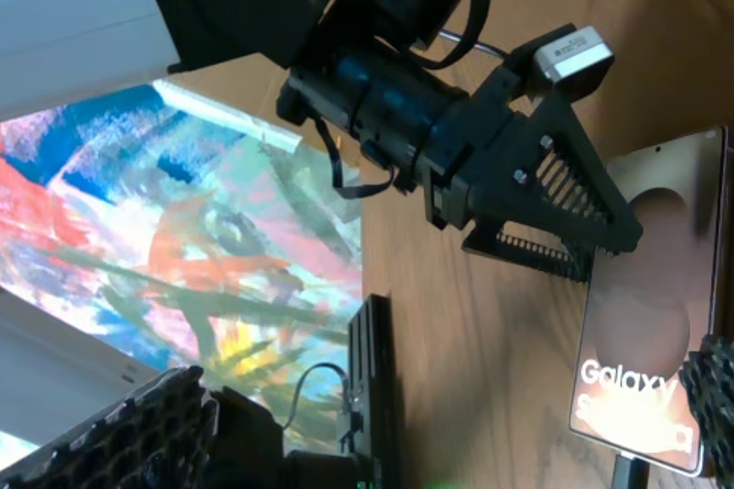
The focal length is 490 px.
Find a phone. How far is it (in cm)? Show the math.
Position in the image: (653, 309)
Edges: (634, 456), (674, 139)
Size in pixels = sqrt((674 - 634)^2 + (456 - 139)^2) = 320 px
Actual size: about 16.0 cm
Depth = focal length * actual size / size in pixels = 490 * 16.0 / 320 = 24.5 cm
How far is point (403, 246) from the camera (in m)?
0.566
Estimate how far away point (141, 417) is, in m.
0.076
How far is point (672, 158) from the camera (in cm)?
26.0
